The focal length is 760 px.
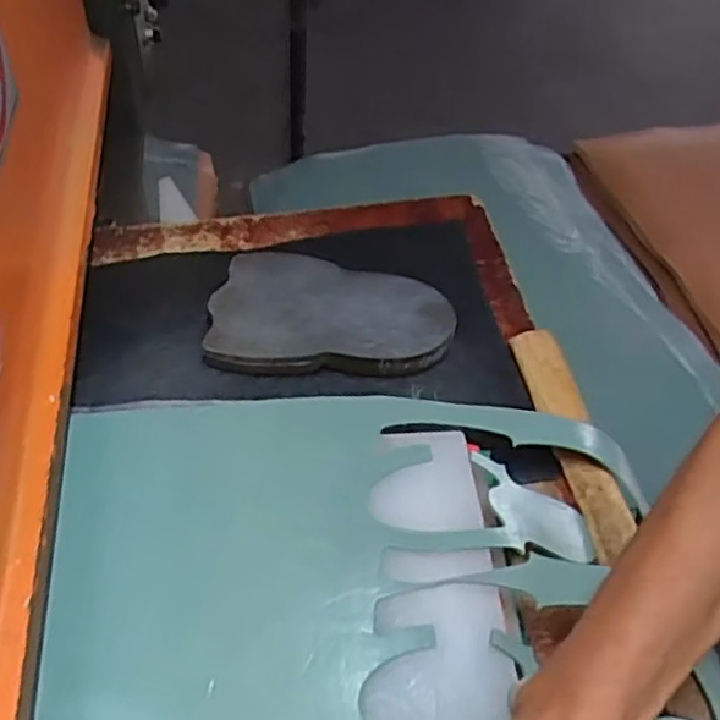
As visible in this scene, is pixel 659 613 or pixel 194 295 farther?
pixel 194 295

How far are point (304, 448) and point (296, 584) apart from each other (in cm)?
9.8

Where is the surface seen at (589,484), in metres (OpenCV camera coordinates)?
(0.164, 0.088, 0.560)

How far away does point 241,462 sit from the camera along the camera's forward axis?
51.8cm

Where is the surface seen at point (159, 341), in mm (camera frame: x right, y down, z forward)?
(-170, -16, 639)

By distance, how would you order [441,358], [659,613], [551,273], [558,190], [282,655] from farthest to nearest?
[558,190]
[551,273]
[441,358]
[282,655]
[659,613]

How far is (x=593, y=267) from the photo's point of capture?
1413mm

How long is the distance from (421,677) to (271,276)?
34.9 cm

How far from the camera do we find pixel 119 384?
608mm

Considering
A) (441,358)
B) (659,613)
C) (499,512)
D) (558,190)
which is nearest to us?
(659,613)

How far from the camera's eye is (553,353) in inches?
24.48

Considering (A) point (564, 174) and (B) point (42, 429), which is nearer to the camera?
(B) point (42, 429)

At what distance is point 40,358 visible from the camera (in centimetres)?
48.6

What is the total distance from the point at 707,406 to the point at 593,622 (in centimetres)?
103.0

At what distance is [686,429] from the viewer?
51.07 inches

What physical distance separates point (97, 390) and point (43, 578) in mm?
220

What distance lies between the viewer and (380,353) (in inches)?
24.11

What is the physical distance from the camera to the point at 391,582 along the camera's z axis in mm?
473

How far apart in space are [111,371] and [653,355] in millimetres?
978

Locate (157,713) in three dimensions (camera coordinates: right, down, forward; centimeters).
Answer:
(-11.0, 19.0, 41.7)

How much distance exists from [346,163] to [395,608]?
4.345 ft

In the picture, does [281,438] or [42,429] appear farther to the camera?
[281,438]

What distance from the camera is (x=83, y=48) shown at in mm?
707
